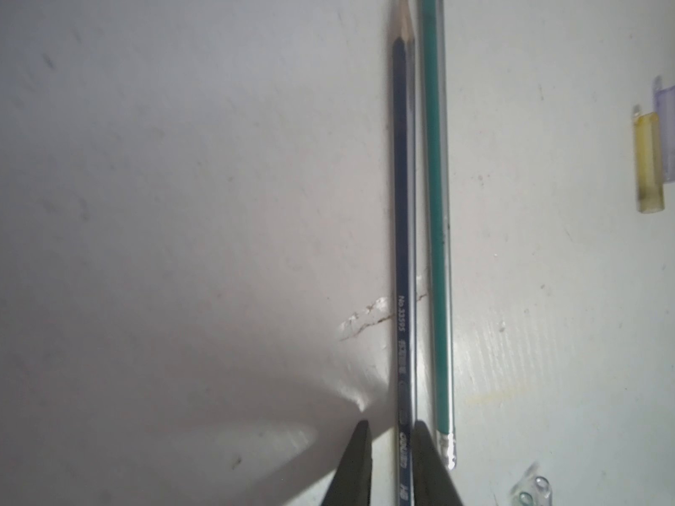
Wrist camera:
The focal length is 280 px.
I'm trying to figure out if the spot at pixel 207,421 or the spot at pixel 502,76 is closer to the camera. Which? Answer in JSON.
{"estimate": "spot at pixel 207,421"}

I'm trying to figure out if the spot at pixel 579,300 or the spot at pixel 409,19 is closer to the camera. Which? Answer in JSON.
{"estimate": "spot at pixel 409,19"}

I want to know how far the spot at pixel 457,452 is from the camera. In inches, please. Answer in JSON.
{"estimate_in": 4.3}

